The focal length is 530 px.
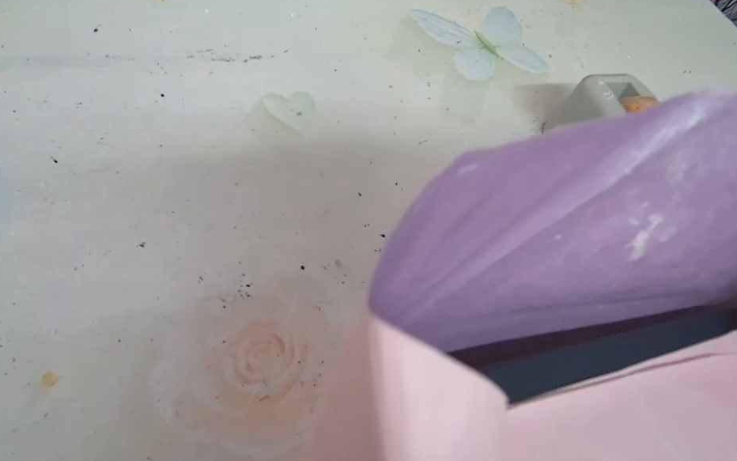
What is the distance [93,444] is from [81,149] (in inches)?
5.79

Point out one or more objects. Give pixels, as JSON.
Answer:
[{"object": "gift box", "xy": [601, 354]}]

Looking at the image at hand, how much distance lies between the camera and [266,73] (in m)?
0.352

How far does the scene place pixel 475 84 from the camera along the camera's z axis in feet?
1.328

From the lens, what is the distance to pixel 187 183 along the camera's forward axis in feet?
0.942

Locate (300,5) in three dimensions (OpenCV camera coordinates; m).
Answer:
(-0.052, -0.158, 0.402)

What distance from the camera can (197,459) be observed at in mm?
215

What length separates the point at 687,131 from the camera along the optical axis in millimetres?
96

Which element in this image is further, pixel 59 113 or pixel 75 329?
pixel 59 113

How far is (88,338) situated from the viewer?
0.230 metres

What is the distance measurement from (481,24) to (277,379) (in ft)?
1.113

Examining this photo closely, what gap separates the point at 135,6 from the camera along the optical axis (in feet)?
1.164

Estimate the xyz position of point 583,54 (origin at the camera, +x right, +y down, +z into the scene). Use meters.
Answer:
(0.186, -0.143, 0.468)

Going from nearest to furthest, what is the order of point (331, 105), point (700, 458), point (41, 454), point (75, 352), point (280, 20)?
point (700, 458), point (41, 454), point (75, 352), point (331, 105), point (280, 20)

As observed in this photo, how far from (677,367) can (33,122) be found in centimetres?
30.9

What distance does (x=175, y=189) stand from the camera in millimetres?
283

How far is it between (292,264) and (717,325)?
0.187m

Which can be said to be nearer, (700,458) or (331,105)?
(700,458)
